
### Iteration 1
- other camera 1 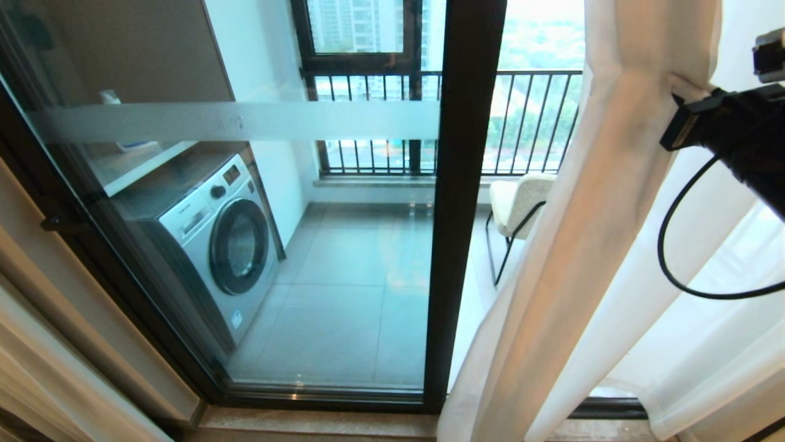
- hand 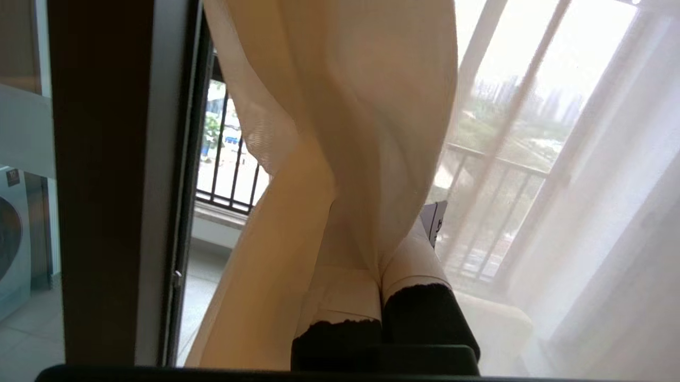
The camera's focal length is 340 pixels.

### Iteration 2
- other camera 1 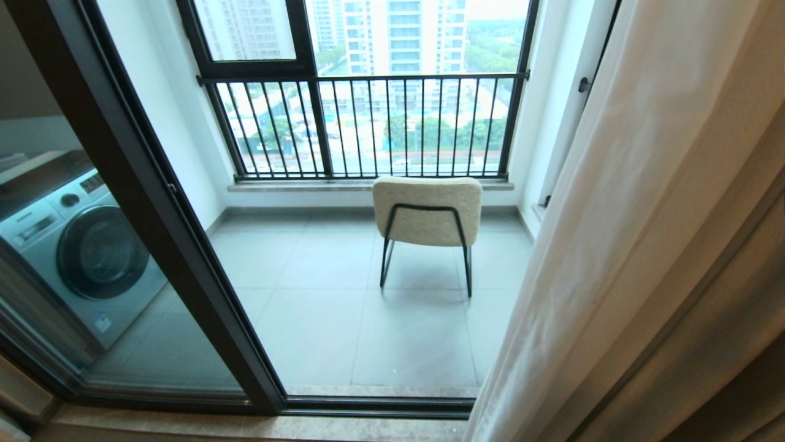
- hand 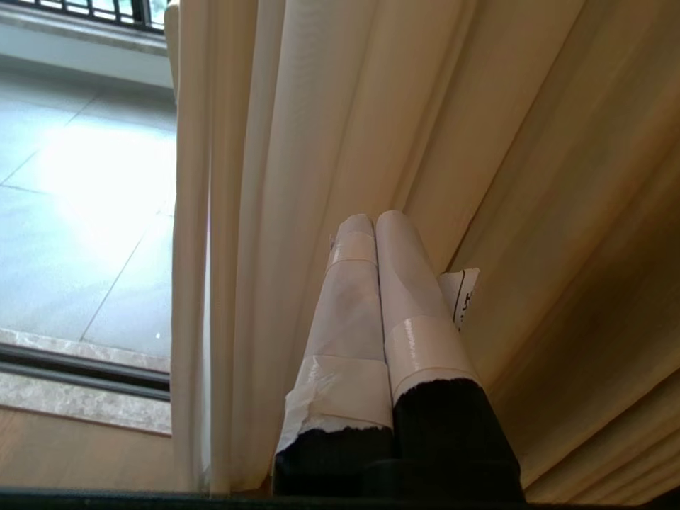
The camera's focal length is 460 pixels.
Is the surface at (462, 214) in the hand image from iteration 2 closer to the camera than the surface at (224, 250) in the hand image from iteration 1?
Yep
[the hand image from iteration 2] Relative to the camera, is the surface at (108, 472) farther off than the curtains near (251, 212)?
Yep
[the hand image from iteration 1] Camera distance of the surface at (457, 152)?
186 centimetres
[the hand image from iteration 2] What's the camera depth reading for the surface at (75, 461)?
109 centimetres
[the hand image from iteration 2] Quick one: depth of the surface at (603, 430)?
60 centimetres
